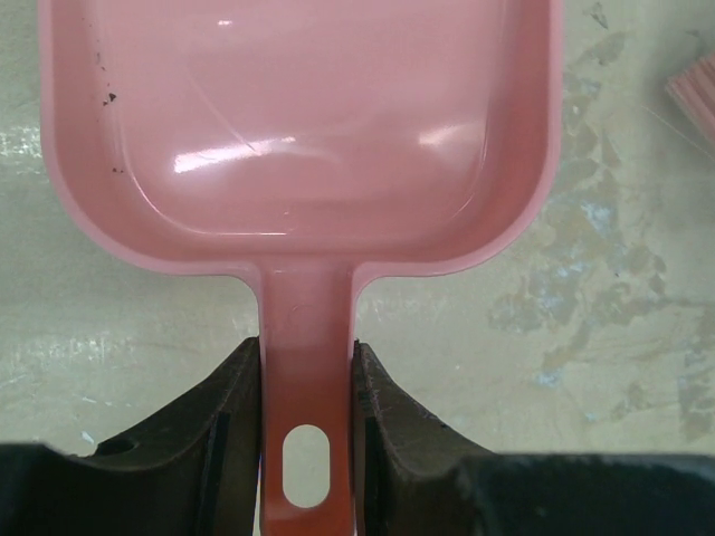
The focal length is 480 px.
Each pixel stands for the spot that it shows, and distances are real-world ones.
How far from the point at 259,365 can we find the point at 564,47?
9.28 inches

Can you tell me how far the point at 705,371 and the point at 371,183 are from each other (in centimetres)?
31.2

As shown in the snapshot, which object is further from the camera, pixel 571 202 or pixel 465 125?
pixel 571 202

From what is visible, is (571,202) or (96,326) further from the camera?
(571,202)

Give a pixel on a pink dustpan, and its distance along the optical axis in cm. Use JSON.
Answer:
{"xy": [301, 123], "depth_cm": 15.6}

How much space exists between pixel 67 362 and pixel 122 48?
14.4 cm

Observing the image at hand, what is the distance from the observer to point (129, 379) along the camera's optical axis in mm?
222

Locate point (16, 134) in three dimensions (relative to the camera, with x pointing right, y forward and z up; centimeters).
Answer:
(-14.0, 18.8, 5.5)

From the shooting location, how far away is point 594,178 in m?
0.28

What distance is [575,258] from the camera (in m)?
0.29

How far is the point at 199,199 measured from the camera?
0.15 meters

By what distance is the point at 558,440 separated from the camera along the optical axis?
312mm

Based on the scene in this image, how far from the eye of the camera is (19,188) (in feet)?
0.63

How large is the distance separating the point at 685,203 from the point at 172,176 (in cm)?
30.1

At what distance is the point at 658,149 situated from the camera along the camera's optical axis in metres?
0.29

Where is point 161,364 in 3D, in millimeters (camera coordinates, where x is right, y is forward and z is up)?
(-95, 225, -47)

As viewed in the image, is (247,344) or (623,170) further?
(623,170)

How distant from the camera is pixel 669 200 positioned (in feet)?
0.98
